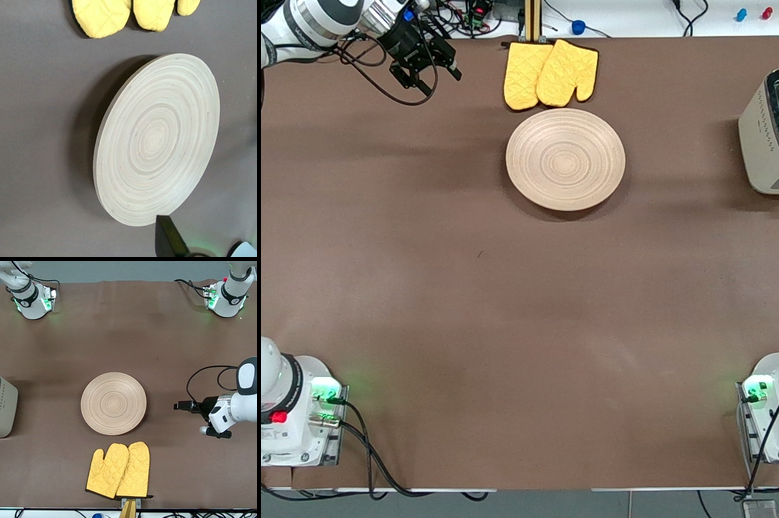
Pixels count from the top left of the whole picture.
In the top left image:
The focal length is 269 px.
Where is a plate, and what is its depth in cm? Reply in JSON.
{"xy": [157, 140], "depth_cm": 47.0}
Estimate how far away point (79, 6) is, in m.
0.317
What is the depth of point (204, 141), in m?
0.533
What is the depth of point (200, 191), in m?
0.651
